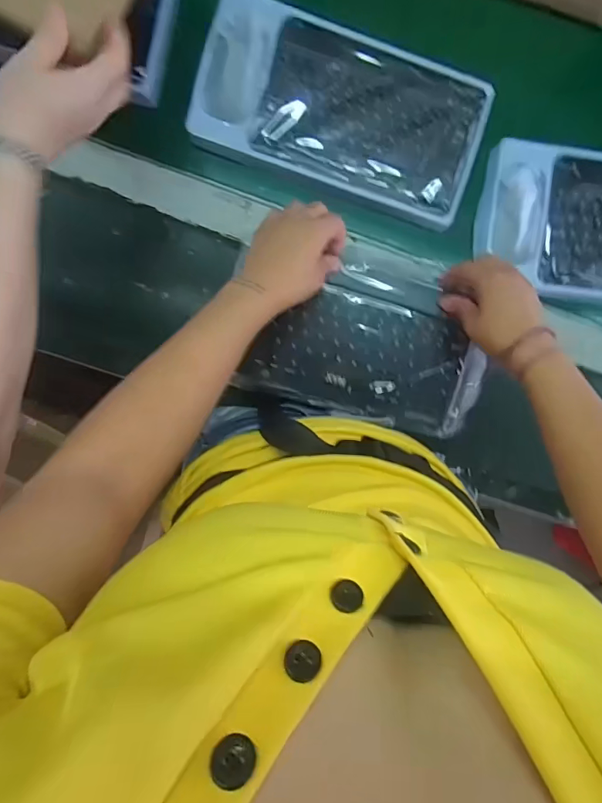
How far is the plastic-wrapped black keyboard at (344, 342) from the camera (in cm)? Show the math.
Endpoints: (261, 332), (482, 389)
Real span ~ 24.8 cm
Apparent span = sqrt((482 - 261)**2 + (389 - 332)**2) = 228 px
Focal length ~ 470 px
Distance = focal length * real span / apparent span = 470 * 24.8 / 228 = 51.1 cm
